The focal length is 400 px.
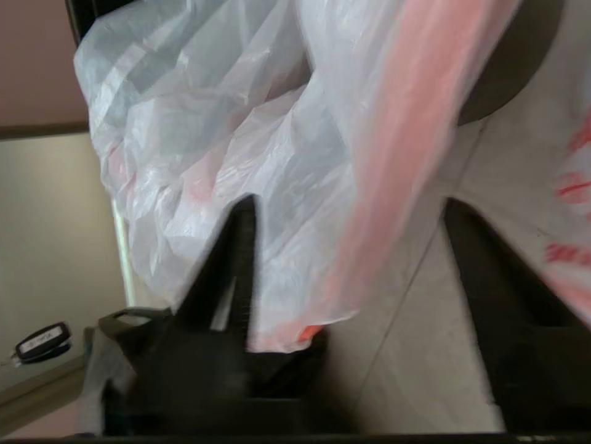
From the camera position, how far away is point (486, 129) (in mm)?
343

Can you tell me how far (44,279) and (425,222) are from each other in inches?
41.92

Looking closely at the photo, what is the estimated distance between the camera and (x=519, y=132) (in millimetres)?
323

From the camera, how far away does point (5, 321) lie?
3.610ft

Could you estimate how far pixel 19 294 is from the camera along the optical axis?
3.566 ft

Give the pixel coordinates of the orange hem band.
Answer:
(401,160)

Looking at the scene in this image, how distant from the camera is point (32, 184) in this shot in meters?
0.986

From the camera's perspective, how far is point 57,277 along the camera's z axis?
3.622ft

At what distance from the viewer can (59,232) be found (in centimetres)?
105.9

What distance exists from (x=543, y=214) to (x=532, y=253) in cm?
3.9

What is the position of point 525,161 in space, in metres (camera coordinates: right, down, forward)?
(0.196, -0.052, 0.325)

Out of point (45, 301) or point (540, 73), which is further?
point (45, 301)

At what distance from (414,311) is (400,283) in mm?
35

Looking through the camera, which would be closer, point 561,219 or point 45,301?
point 561,219

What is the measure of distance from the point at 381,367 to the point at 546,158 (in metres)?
0.329

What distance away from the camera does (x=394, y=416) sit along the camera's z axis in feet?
1.700

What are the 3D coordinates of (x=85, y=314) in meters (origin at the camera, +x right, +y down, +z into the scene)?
(-0.602, 0.265, 1.176)

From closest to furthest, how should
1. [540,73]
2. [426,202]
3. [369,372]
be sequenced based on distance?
[540,73] < [426,202] < [369,372]
